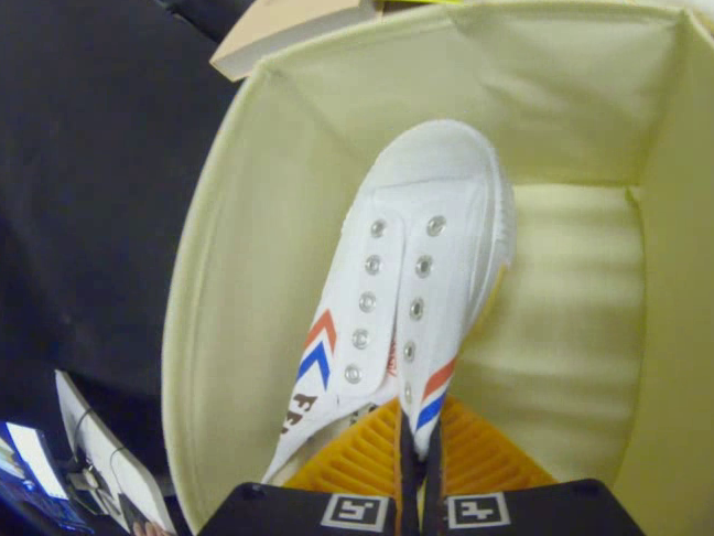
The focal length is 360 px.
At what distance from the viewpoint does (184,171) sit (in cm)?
63.1

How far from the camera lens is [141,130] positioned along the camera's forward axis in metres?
0.53

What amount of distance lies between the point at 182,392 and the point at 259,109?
13.9 centimetres

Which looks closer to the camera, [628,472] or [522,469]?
[522,469]

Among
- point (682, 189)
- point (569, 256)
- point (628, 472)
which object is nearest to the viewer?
point (682, 189)

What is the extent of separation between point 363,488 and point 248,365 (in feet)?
0.30

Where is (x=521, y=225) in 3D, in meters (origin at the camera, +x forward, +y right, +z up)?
(0.222, 0.111, 0.033)

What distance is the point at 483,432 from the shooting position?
0.10 meters

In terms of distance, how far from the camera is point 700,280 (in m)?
0.09

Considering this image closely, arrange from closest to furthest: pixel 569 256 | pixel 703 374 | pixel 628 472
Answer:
pixel 703 374 < pixel 628 472 < pixel 569 256

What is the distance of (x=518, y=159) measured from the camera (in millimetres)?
186

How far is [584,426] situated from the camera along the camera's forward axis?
0.531 feet

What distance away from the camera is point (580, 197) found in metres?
0.20

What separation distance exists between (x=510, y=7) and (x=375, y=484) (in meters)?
0.18

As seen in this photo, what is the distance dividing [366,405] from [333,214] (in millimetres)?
118

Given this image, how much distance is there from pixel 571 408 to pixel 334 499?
6.81 inches

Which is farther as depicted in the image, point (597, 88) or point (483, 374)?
point (483, 374)

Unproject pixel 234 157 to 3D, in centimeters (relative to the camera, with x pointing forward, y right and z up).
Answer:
(13.7, -5.3, 5.2)

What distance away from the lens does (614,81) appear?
0.10 meters

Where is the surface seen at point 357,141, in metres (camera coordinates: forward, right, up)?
(0.190, -0.002, 0.081)

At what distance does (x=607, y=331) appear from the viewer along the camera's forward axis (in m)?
0.17

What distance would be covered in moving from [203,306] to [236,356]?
3.2cm

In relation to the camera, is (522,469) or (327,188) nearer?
(522,469)
